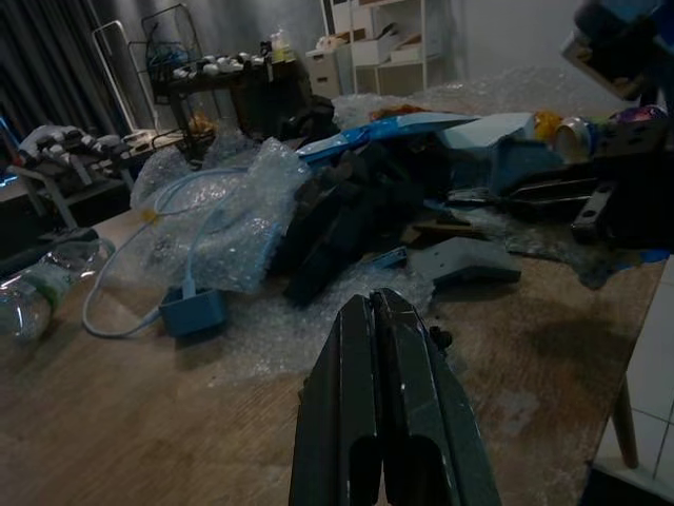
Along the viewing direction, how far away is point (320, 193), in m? approx. 0.327 metres
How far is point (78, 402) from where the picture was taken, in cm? approx. 28.5 centimetres
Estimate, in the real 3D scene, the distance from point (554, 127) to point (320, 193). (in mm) approx. 345 millimetres
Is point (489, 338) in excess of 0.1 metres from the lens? yes
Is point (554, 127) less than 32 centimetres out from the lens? no
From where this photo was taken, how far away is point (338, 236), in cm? approx. 30.2 centimetres
